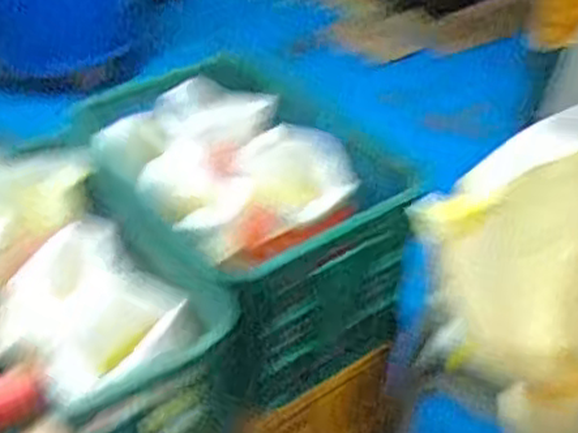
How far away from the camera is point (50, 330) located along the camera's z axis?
98.4 cm

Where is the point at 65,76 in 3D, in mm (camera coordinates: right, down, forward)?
(-652, -410, 2164)

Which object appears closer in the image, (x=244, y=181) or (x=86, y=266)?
(x=86, y=266)

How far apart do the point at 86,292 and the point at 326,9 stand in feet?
6.597

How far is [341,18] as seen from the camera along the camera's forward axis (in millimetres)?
2842

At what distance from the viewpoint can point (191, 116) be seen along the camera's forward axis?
1288 mm

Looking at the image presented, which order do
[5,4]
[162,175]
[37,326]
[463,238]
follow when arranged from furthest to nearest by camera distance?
1. [5,4]
2. [162,175]
3. [37,326]
4. [463,238]

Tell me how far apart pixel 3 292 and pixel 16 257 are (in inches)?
2.16

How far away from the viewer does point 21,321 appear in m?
0.993

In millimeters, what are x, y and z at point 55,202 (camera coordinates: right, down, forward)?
(-347, -20, 1101)

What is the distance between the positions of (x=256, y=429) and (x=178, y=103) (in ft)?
1.819

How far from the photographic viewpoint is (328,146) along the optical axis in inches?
45.74

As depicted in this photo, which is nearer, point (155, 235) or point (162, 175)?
point (155, 235)

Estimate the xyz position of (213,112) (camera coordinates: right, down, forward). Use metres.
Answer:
(-0.131, -0.179, 1.290)

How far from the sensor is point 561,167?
51.4 cm

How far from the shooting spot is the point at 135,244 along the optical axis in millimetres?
1001

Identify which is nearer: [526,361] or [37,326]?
[526,361]

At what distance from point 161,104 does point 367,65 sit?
1307 millimetres

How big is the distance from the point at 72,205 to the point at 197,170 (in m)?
0.200

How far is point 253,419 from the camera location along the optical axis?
1152 mm

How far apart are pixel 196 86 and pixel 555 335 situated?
33.66 inches

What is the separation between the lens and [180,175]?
1.166 meters

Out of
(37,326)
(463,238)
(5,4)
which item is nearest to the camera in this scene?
(463,238)
